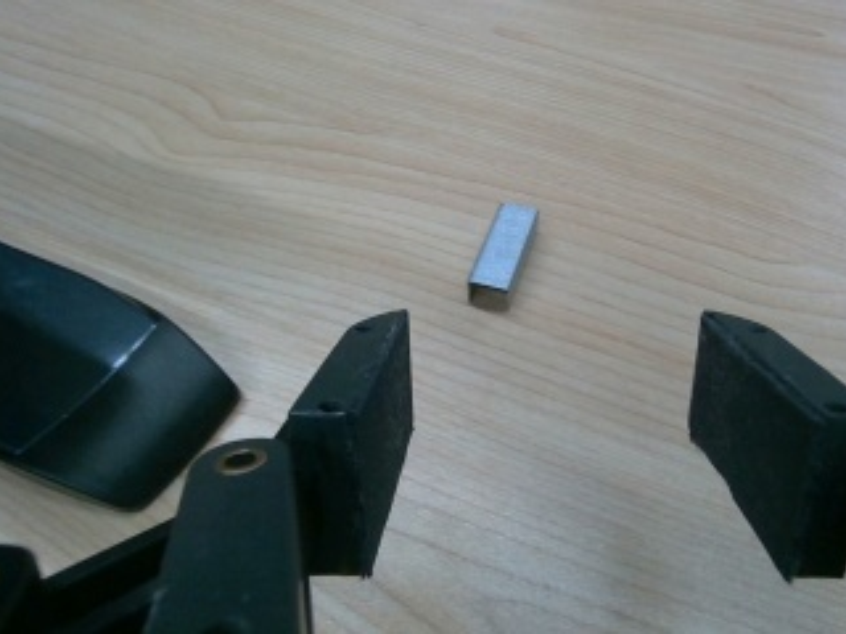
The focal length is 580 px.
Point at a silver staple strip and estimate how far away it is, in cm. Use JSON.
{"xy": [495, 273], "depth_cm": 16.7}
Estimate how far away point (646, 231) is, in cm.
18.9
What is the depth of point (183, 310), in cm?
17.0
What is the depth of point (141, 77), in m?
0.244
